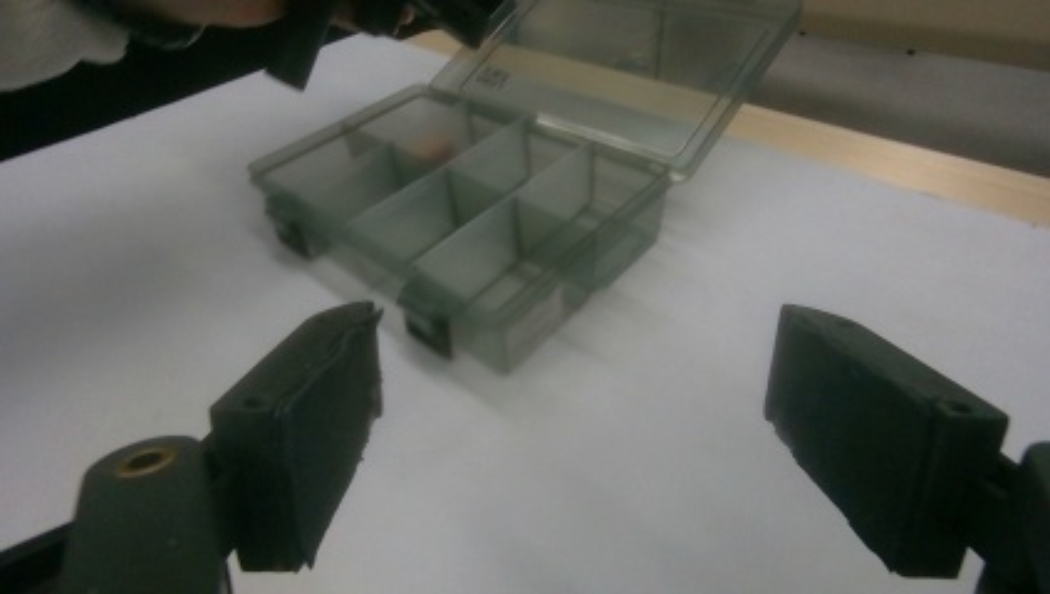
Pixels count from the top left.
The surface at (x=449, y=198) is 3 centimetres above the table.
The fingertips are 10 centimetres off the table.
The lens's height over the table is 19 centimetres.
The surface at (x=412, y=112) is 3 centimetres above the table.
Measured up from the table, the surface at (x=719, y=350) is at 0 centimetres.
